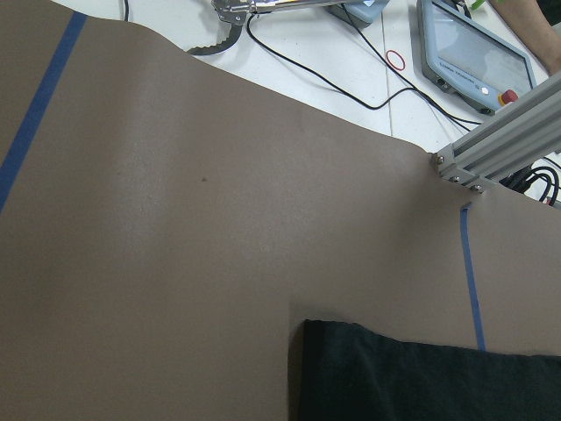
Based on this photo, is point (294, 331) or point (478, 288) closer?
point (294, 331)

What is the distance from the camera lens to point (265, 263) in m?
0.306

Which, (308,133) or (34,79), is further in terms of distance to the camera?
(308,133)

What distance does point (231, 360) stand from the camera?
0.267m

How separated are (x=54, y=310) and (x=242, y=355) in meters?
0.117

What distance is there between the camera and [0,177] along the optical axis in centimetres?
24.7

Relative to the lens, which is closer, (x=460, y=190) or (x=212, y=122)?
(x=212, y=122)

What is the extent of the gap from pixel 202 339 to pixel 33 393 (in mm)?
95

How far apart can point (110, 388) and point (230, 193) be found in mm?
155

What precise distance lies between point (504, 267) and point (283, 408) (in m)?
0.296

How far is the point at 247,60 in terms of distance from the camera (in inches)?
21.15

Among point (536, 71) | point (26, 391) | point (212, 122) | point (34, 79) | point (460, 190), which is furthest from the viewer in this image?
point (536, 71)

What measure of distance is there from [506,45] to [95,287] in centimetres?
93.5

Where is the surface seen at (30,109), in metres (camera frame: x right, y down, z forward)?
(-0.168, -0.069, 0.272)

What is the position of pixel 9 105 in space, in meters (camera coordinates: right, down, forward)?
(-0.178, -0.070, 0.266)

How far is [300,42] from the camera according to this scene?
60.1 centimetres

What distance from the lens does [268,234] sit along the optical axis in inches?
12.50

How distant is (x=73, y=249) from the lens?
0.819ft

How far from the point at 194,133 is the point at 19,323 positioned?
0.576ft

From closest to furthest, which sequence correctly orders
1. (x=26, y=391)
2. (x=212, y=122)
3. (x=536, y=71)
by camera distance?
(x=26, y=391), (x=212, y=122), (x=536, y=71)

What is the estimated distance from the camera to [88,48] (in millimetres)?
311

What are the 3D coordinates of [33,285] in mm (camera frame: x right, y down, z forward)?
(-141, 41, 232)

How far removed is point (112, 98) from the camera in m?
0.303
